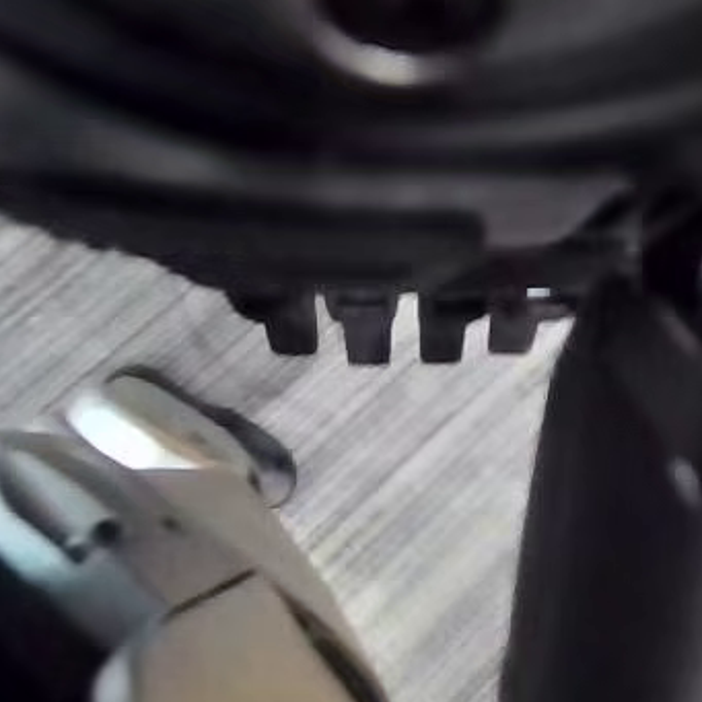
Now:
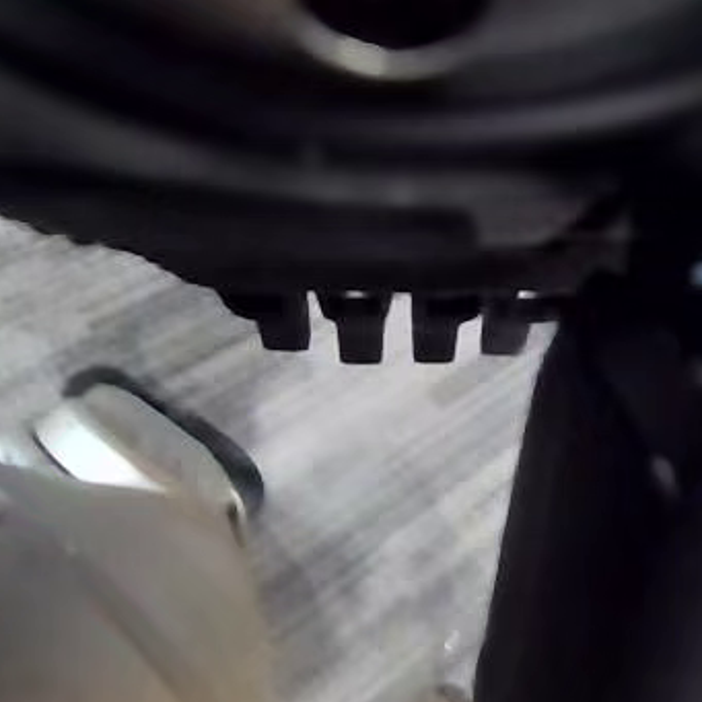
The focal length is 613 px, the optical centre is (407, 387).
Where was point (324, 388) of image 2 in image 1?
[513, 461]
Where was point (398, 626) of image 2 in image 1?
hidden
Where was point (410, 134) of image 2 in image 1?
on the gripper
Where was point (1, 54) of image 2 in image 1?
on the gripper
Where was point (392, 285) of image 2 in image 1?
on the gripper
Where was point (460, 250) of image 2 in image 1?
on the gripper
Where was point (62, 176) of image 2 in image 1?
on the gripper
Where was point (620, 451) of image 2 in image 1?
on the gripper
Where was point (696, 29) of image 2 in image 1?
on the gripper
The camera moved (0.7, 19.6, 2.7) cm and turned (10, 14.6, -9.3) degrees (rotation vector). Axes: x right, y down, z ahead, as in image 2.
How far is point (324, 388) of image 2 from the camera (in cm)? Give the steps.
Same point in image 1: (513, 461)
Lens distortion: small
Corrected for the turn = (513, 461) rotated by (-10, -14.6, 9.3) degrees = (334, 576)
Shift in y = 576 - 388 = 188 px
Pixels from centre = 576 - 387 = 189 px
Depth = (focal length * move down - pixels from centre * move ahead) / shift = (613 * 19.6 - 189 * 2.7) / 188 = (12014.8 - 510.3) / 188 = 11504.5 / 188 = 61.2 cm
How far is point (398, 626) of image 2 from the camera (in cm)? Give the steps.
Same point in image 1: hidden, so can't triangulate
Depth by eye ~ 67.5 cm
